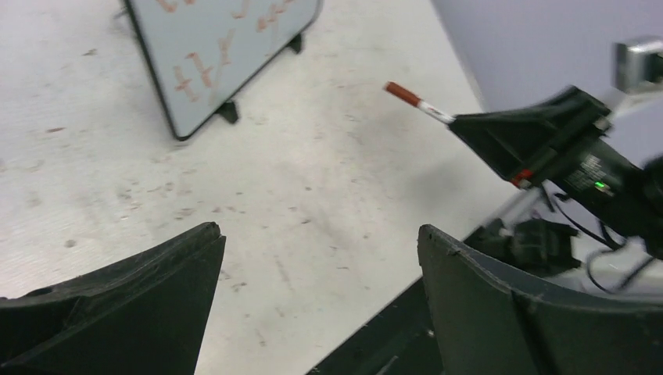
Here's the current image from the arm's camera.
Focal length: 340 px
[request] Can you tell me which is farther away, the spot at x=351, y=116 or the spot at x=188, y=351?
[reply] The spot at x=351, y=116.
[request] In this picture, how far from the camera is the spot at x=264, y=316? Measure in centimetres.
[reply] 38.1 cm.
[request] depth of the spot at x=267, y=110
Measure in centimetres.
[reply] 44.3 cm.
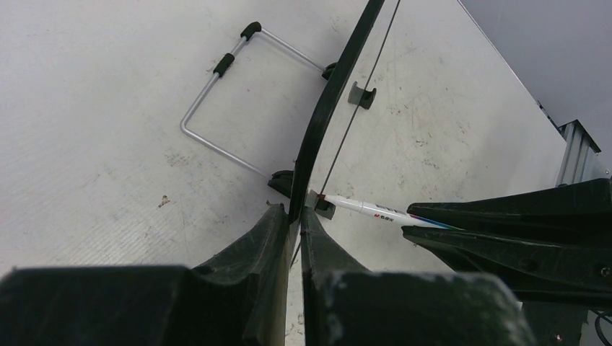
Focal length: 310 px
[request] Can you tell me which is farther away, the spot at x=522, y=76 or the spot at x=441, y=158?
[reply] The spot at x=522, y=76.
[request] In this picture, how far from the camera is the spot at x=224, y=55? Measure in centimetres.
[reply] 32.4 cm.
[request] depth of the spot at x=28, y=282
Measure in centimetres.
[reply] 3.4 cm.
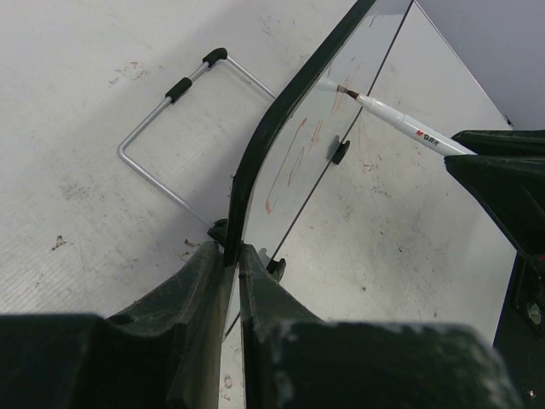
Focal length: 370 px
[request] Can you tell me which is farther away, the spot at x=405, y=389 or the spot at x=522, y=312?
[reply] The spot at x=522, y=312.
[request] In this picture, how far from the camera is the spot at x=397, y=275? Measure in centimetres.
[reply] 41.3 cm.
[request] depth of the spot at x=521, y=30
Measure in centimetres.
[reply] 65.2 cm.
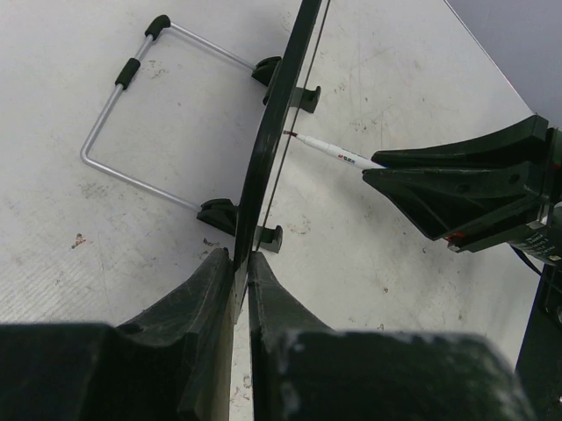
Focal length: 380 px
[request] Can you tell me which is farther away, the spot at x=383, y=52 or the spot at x=464, y=198?
[reply] The spot at x=383, y=52.
[request] In this picture, how far from the camera is the spot at x=525, y=66? Measure in centimetres.
[reply] 69.6 cm.
[request] depth of the spot at x=15, y=212
Measure in centimetres.
[reply] 23.5 cm.
